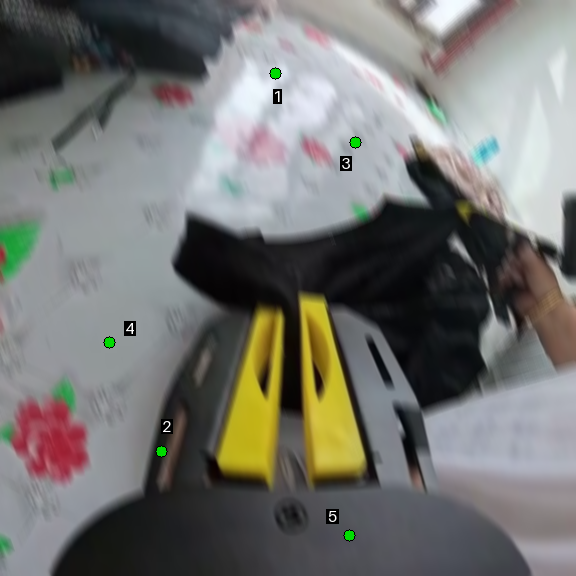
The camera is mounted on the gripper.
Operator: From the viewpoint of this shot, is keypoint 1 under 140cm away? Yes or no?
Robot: yes
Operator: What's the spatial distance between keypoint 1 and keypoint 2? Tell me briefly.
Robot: Estimated: 82.7cm.
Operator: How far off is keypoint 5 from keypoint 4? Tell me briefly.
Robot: 25.9cm or so.
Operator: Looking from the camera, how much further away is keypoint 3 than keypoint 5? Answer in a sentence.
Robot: That's about 60.4cm.
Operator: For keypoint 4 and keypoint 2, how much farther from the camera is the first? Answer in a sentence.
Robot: Depth difference is 16.9cm.
